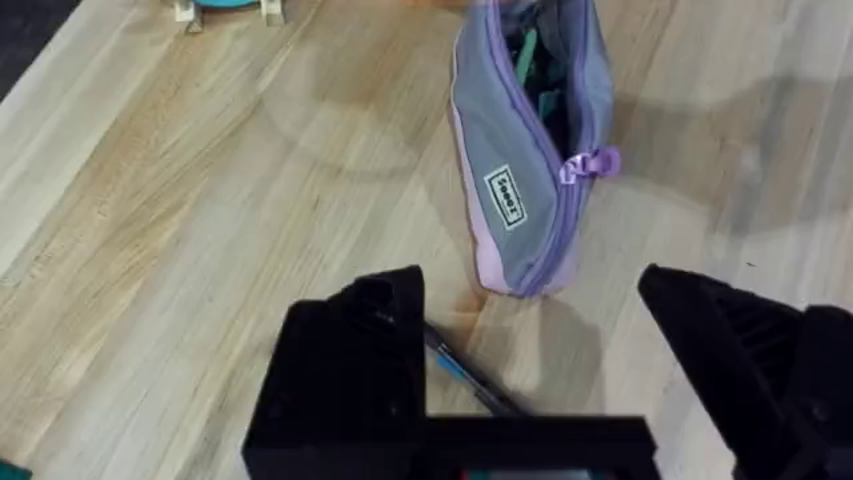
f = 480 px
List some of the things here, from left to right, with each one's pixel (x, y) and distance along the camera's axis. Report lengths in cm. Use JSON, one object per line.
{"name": "black pen", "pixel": [493, 399], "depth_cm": 32.9}
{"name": "teal object", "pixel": [524, 63], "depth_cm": 36.9}
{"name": "gray pencil case", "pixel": [528, 187], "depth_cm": 29.3}
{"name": "teal object", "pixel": [547, 100], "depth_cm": 35.9}

